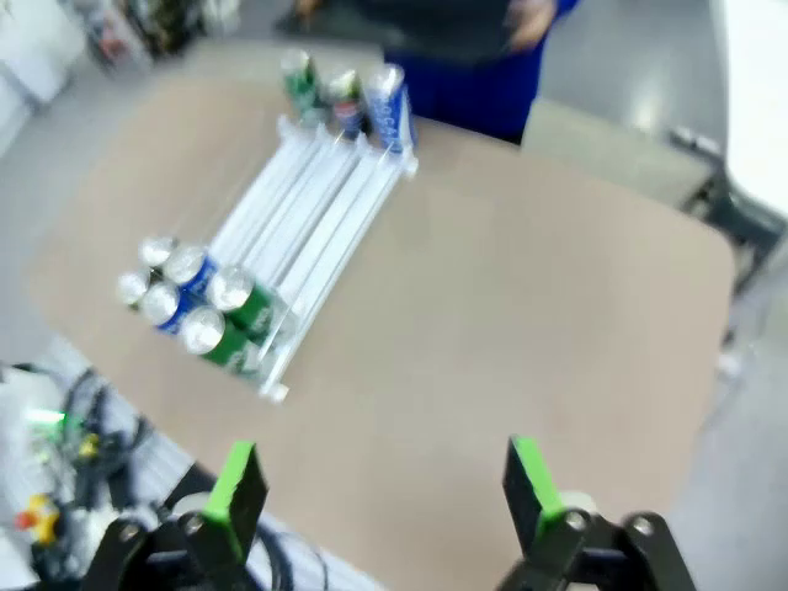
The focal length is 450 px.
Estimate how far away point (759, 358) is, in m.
1.237
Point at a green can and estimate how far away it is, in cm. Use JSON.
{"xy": [209, 337], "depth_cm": 41.5}
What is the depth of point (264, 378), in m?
0.525
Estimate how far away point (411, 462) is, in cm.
48.0
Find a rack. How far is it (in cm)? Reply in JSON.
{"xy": [299, 222], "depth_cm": 61.6}
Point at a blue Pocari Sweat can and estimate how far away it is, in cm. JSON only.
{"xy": [387, 99], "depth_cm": 53.2}
